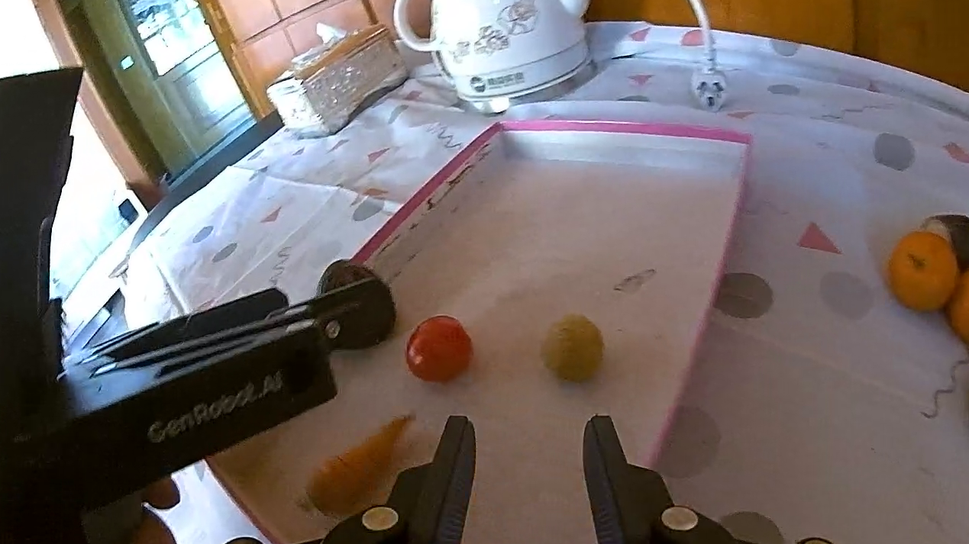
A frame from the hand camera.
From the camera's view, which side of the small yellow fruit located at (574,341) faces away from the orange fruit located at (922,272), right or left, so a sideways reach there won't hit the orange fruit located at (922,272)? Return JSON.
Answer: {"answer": "left"}
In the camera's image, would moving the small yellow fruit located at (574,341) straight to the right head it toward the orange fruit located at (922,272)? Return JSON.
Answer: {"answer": "yes"}
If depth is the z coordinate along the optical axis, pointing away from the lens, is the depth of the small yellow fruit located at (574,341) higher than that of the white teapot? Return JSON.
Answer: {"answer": "no"}
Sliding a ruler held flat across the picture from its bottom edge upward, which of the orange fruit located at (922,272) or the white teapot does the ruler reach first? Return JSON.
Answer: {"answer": "the orange fruit"}
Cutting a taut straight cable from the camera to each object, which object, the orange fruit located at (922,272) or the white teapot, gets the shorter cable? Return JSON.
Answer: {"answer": "the orange fruit"}
